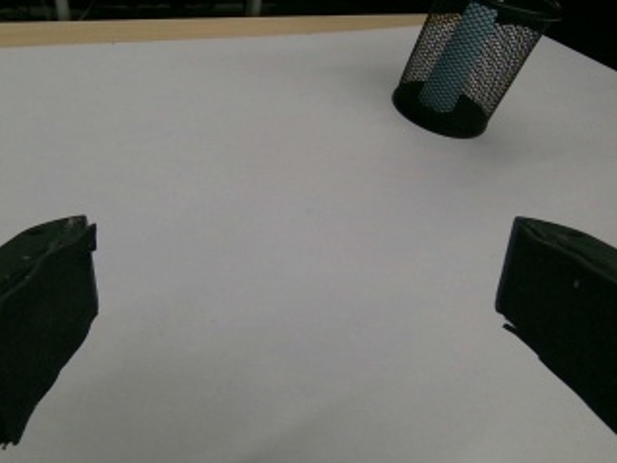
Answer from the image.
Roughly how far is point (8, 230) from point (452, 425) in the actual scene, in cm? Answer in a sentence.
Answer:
distance from point (8, 230) to point (452, 425) is roughly 21.5 cm
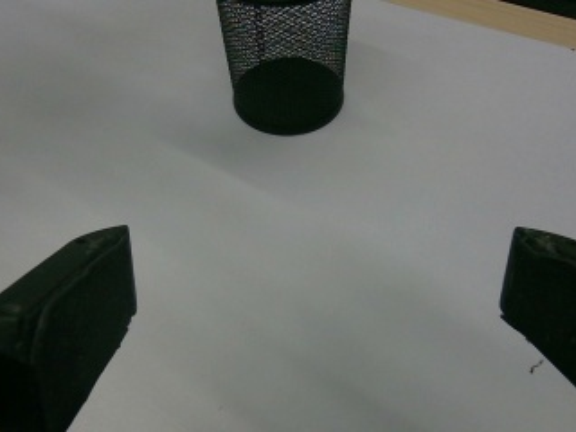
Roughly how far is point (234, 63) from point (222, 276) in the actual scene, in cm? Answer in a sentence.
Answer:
distance from point (234, 63) to point (222, 276) is roughly 13.3 cm
